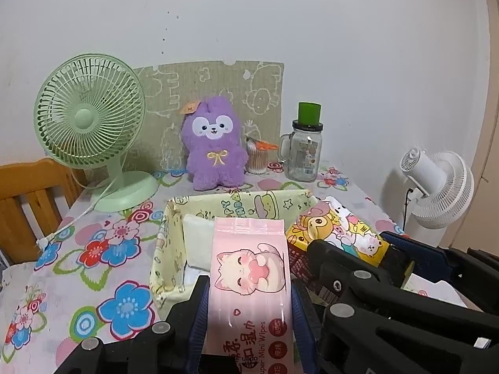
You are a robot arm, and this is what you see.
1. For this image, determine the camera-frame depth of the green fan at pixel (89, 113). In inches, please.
12 inches.
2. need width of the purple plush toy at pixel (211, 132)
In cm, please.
12 centimetres.
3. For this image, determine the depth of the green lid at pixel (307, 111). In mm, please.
490 millimetres.
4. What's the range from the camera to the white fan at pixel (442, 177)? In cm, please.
60 centimetres.
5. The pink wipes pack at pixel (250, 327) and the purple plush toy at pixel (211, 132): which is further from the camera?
The purple plush toy.
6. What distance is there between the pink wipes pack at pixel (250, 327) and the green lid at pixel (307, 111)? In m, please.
0.50 metres.
